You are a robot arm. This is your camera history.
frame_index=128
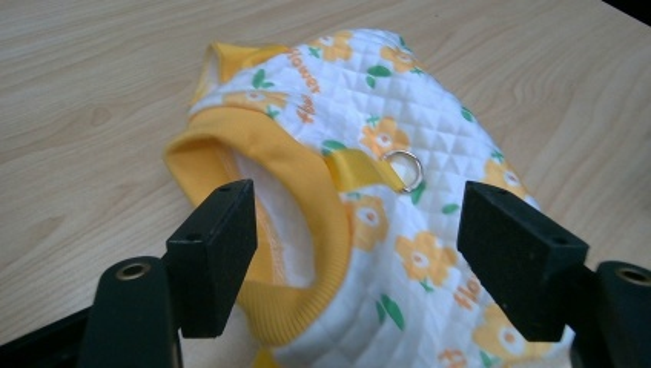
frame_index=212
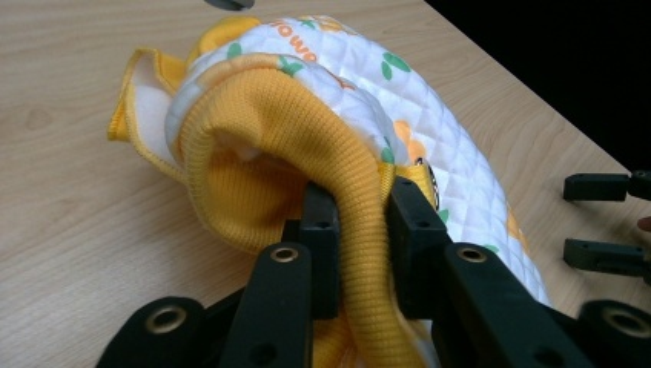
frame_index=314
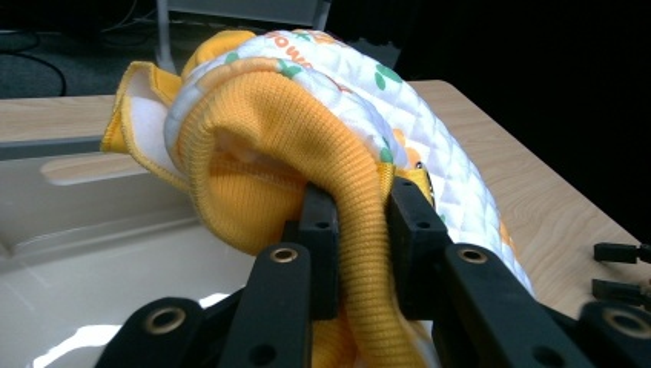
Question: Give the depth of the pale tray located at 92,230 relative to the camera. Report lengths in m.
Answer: 0.259 m

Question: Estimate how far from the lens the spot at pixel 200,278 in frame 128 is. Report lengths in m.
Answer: 0.067 m

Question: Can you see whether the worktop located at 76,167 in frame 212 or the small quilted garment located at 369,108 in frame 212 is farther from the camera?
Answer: the worktop

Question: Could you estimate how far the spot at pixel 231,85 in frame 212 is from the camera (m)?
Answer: 0.083 m

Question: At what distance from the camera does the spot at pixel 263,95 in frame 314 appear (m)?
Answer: 0.082 m

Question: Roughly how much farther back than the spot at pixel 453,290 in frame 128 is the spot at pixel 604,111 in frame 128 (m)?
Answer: 0.092 m

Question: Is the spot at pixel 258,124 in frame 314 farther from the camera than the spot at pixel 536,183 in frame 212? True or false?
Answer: false

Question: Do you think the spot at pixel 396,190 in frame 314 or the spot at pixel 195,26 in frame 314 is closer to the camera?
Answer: the spot at pixel 396,190 in frame 314

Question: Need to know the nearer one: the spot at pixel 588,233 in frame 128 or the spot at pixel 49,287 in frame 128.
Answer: the spot at pixel 49,287 in frame 128

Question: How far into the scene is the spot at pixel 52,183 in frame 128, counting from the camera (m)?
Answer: 0.178 m

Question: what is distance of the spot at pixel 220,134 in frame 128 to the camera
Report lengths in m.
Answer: 0.146 m

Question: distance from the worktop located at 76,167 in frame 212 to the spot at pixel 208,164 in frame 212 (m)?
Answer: 0.128 m

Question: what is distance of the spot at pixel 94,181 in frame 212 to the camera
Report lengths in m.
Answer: 0.170 m

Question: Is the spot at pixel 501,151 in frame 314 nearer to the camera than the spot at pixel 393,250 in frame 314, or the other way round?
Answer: the spot at pixel 393,250 in frame 314

